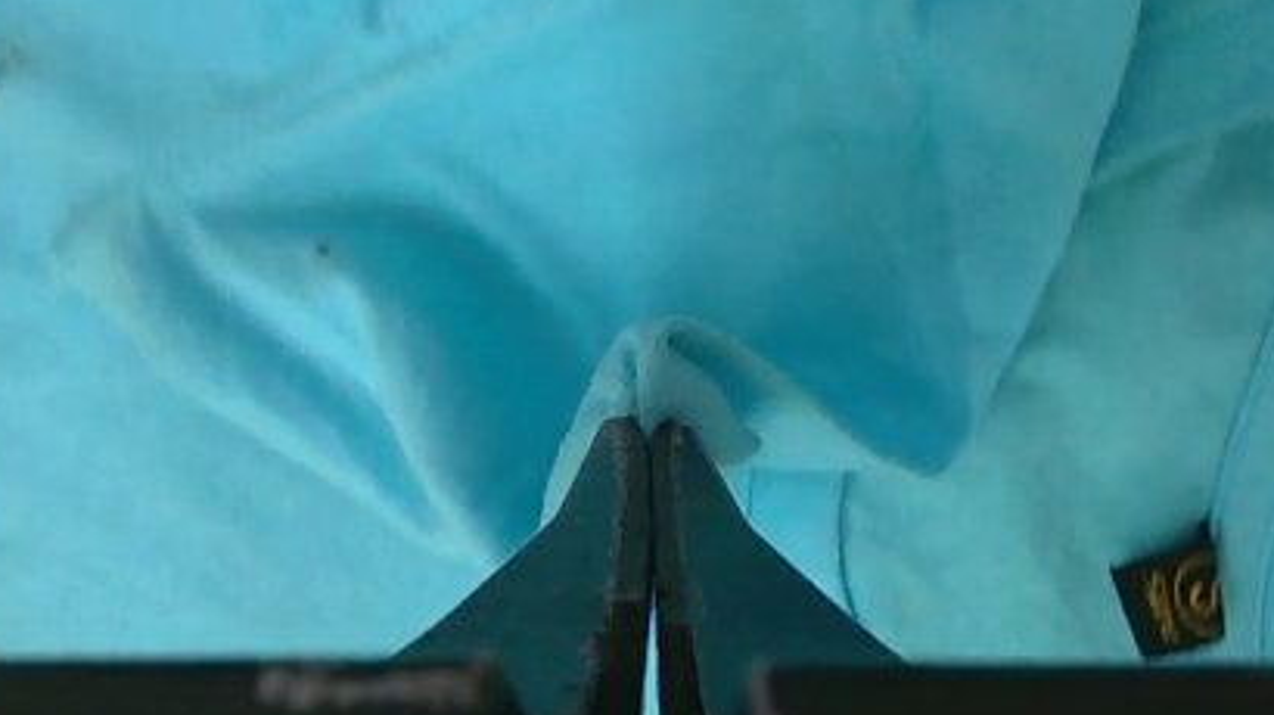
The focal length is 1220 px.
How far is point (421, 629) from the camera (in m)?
0.249
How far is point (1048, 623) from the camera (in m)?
0.203
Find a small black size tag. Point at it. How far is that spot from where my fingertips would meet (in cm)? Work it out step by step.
Where the fingertips would meet: pixel (650, 455), depth ≈ 14.9 cm
Small black size tag: pixel (1173, 601), depth ≈ 18.8 cm
Forward = object depth − fingertip depth = 18.8 − 14.9 = 3.9 cm
Right of the fingertips ≈ 8.0 cm
Down from the fingertips ≈ 2.8 cm
Straight-line distance = √(forward² + right² + down²) = √(3.9² + 8.0² + 2.8²) = 9.3 cm
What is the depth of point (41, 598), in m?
0.285
